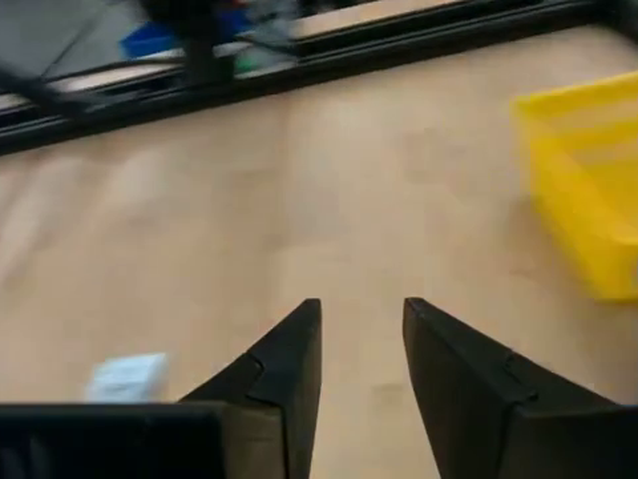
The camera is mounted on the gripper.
Q1. Please report the distance between the lens and the point at x=396, y=40. I need it in inches.
A1. 17.1 inches

Q2. Please report the distance between the lens and the point at x=311, y=445. I need it in inches.
A2. 3.4 inches

Q3. Please report the distance between the lens and the point at x=25, y=382. I need it in inches.
A3. 9.6 inches

